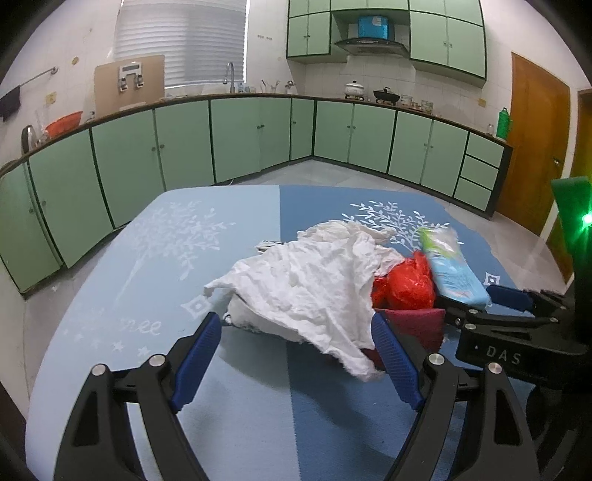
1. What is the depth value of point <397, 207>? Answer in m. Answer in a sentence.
Seen from the camera, point <397, 207> lies at a depth of 0.364 meters.
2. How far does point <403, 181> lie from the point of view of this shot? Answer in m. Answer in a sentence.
From where the picture was taken, point <403, 181> is about 1.999 meters away.
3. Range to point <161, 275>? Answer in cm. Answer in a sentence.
The camera sees point <161, 275> at a depth of 21.2 centimeters.
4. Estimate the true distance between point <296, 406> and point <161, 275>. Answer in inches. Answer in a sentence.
From point <296, 406> to point <161, 275> it is 7.3 inches.
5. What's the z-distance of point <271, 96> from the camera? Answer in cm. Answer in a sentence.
The distance between the lens and point <271, 96> is 165.1 centimeters.
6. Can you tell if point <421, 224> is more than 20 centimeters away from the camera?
yes
